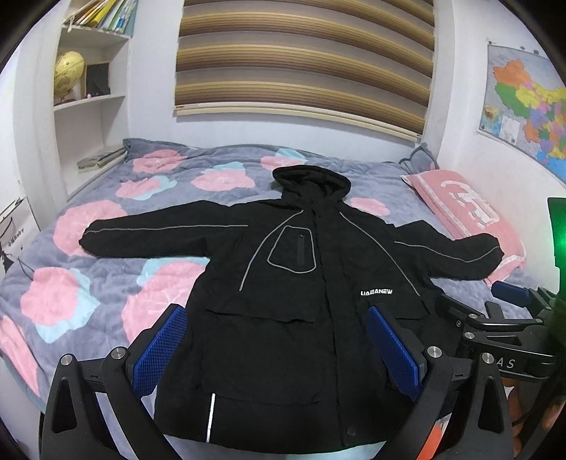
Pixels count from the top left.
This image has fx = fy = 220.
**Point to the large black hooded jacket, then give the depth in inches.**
(294, 290), 16.1 inches

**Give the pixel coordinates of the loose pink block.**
No loose pink block in view, so I can't say.

